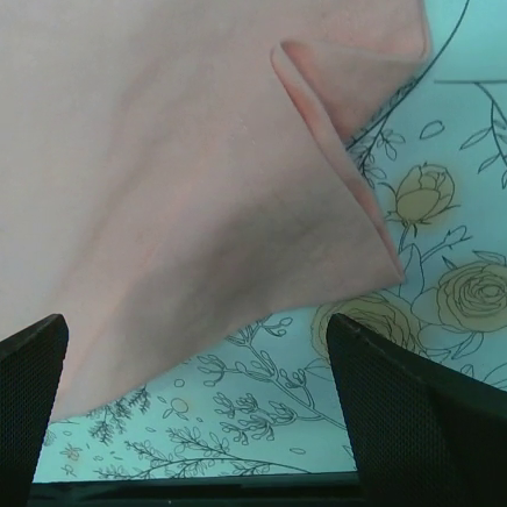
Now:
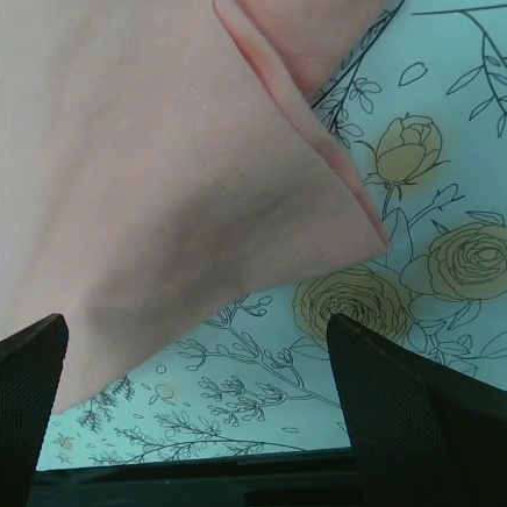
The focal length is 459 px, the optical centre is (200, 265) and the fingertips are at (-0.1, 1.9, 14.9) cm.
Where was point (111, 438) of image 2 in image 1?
[119, 452]
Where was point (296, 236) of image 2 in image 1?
[321, 261]
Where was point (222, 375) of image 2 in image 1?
[237, 391]
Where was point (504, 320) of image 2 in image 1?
[503, 353]
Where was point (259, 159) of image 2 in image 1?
[294, 192]
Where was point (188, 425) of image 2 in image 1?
[199, 441]
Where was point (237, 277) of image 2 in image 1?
[264, 296]
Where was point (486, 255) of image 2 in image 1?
[489, 291]
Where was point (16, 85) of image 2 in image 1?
[85, 112]
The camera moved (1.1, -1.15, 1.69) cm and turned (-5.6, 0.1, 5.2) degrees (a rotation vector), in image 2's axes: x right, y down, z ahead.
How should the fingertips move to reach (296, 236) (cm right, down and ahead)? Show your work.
Match in image 1: (321, 261)
Lens distortion: small
Corrected for the turn = (321, 261) rotated by (5.6, -0.1, -5.2) degrees = (318, 205)
Shift in y = 205 - 236 = -31 px
Pixels from centre = 205 - 265 = -60 px
Depth = (focal length × move down - pixels from centre × move ahead) / shift = (459 × (-1.15) - (-60) × 1.69) / (-31) = (-527.85 - (-101.4)) / (-31) = -426.45 / (-31) = 13.8 cm
Right of the camera = (x - centre x) × depth / focal length = (296 - 200) × 13.8 / 459 = 2.9 cm
Down from the camera = (y - centre y) × depth / focal length = (236 - 265) × 13.8 / 459 = -0.9 cm
From the fingertips = (right, down, depth) - fingertips = (2.9, -0.9, 13.8) - (-0.1, 1.9, 14.9) = (3.0, -2.8, -1.1) cm
Between the fingers? no
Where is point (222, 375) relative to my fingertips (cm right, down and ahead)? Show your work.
Match in image 1: (237, 391)
Lens distortion: small
Corrected for the turn = (237, 391) rotated by (5.6, -0.1, -5.2) degrees = (244, 340)
Shift in y = 340 - 375 = -35 px
Pixels from centre = 340 - 265 = 75 px
Depth = (focal length × move down - pixels from centre × move ahead) / shift = (459 × (-1.15) - 75 × 1.69) / (-35) = (-527.85 - 126.75) / (-35) = -654.6 / (-35) = 18.7 cm
Right of the camera = (x - centre x) × depth / focal length = (222 - 200) × 18.7 / 459 = 0.9 cm
Down from the camera = (y - centre y) × depth / focal length = (375 - 265) × 18.7 / 459 = 4.5 cm
From the fingertips = (right, down, depth) - fingertips = (0.9, 4.5, 18.7) - (-0.1, 1.9, 14.9) = (1.0, 2.6, 3.8) cm
Between the fingers? no
